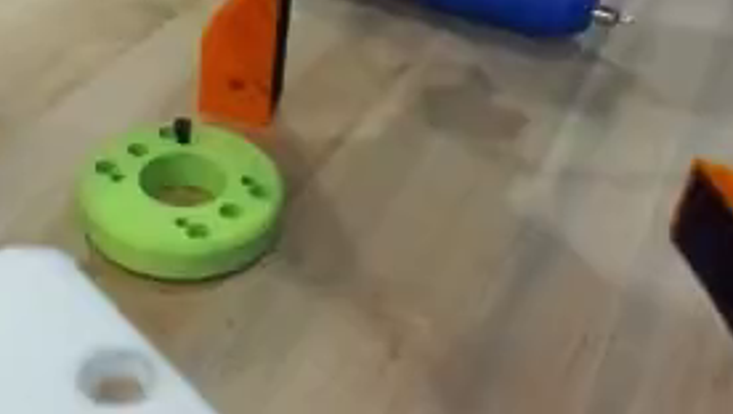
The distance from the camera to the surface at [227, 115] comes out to 0.49 meters.
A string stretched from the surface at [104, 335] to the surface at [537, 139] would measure 0.40 meters.
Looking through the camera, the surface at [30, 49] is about 0.52 meters away.
